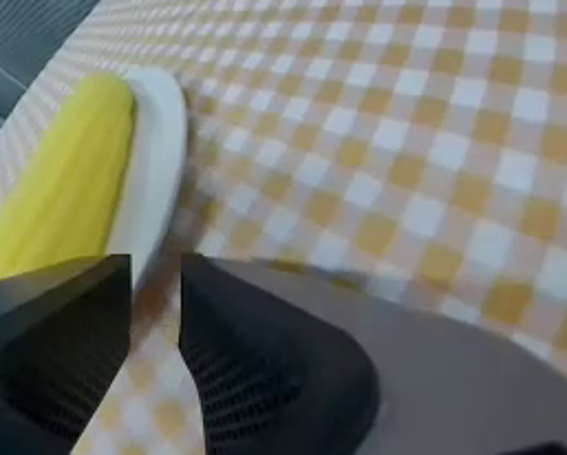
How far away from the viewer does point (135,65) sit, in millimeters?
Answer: Maybe 214 mm.
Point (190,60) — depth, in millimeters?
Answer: Maybe 181 mm.
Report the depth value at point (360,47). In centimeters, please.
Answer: I'd say 12.9 cm.
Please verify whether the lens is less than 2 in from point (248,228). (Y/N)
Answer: N
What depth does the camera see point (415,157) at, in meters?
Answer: Looks like 0.108 m.
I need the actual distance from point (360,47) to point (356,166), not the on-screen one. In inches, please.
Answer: Around 2.1 in.
